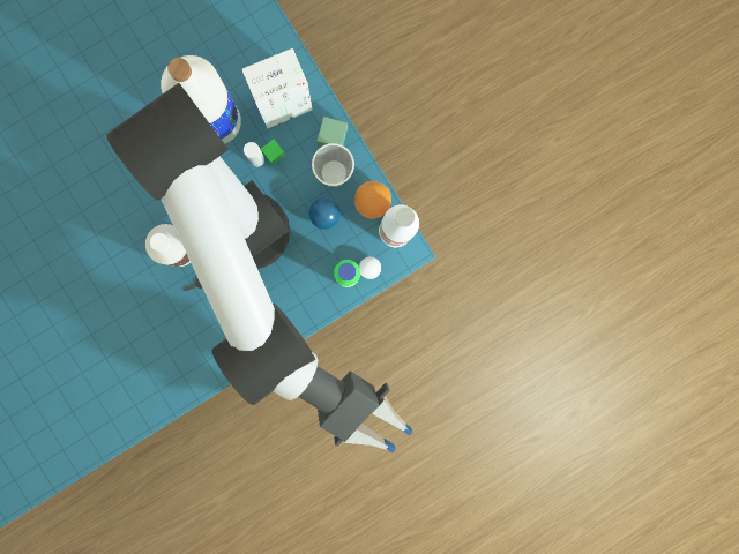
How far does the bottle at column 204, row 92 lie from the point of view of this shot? around 3.7 ft
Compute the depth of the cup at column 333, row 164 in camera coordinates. around 4.5 ft
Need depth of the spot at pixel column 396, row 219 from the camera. around 3.7 ft
